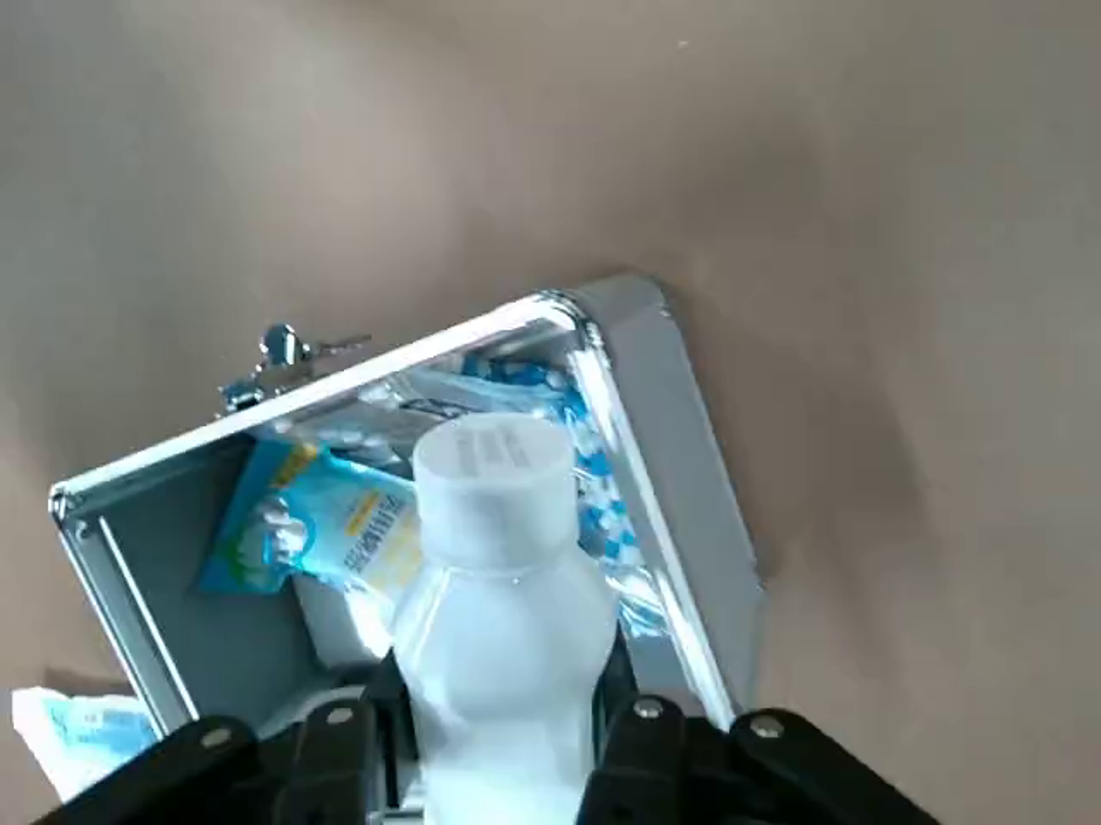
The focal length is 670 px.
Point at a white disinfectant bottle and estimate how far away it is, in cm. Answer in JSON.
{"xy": [506, 617], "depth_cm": 11.5}
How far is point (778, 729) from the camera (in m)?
0.100
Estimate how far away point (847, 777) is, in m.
0.090
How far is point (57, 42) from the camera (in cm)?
36.1
